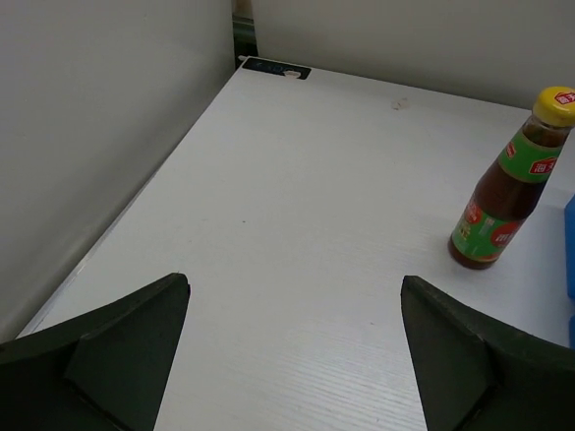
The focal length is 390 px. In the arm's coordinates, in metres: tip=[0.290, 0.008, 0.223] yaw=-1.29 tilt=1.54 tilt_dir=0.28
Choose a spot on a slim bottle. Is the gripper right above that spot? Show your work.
Slim bottle: at (508, 191)
Going straight down, the gripper lands at: (289, 416)
Offset right in the image: about 0.177 m
Offset up in the image: about 0.151 m
Image right, in the arm's axes = (cos(yaw), sin(yaw)) = (cos(-1.29), sin(-1.29)) = (0.277, -0.961)
Image up, in the arm's axes = (-sin(yaw), cos(yaw)) = (0.961, 0.277)
Move = offset right * image right + offset up * image up = 0.177 * (0.277, -0.961) + 0.151 * (0.961, 0.277) = (0.194, -0.128) m
New position = tip + move = (0.290, 0.008) + (0.194, -0.128) = (0.484, -0.120) m
Length of the move = sqrt(0.194^2 + (-0.128)^2) = 0.232 m
Lined up (within 0.02 m)? 0.232 >= 0.02, so no
